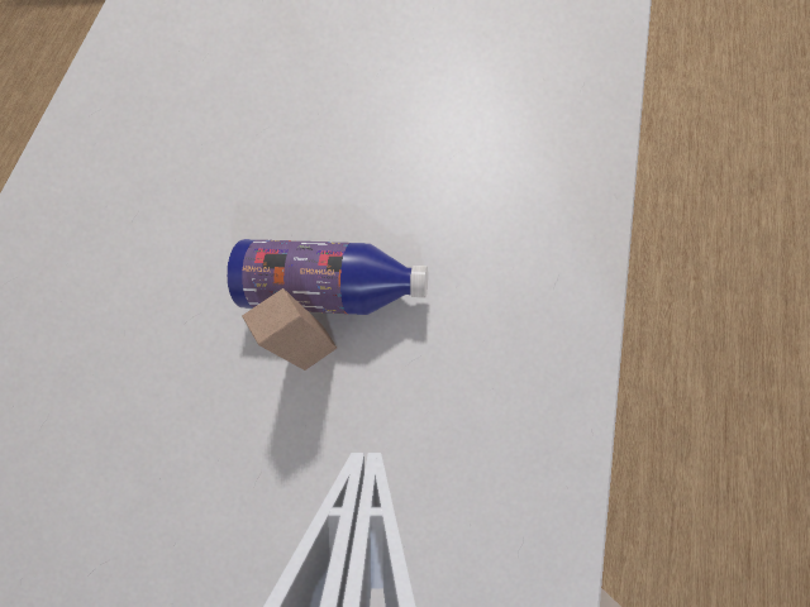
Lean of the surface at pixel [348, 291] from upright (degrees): 49
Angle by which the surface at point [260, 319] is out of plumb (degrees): 90
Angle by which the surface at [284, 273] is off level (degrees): 18
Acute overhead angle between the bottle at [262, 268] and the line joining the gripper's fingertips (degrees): 6
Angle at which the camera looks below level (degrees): 70
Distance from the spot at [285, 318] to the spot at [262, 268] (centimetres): 8.6
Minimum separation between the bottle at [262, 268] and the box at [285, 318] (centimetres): 0.5
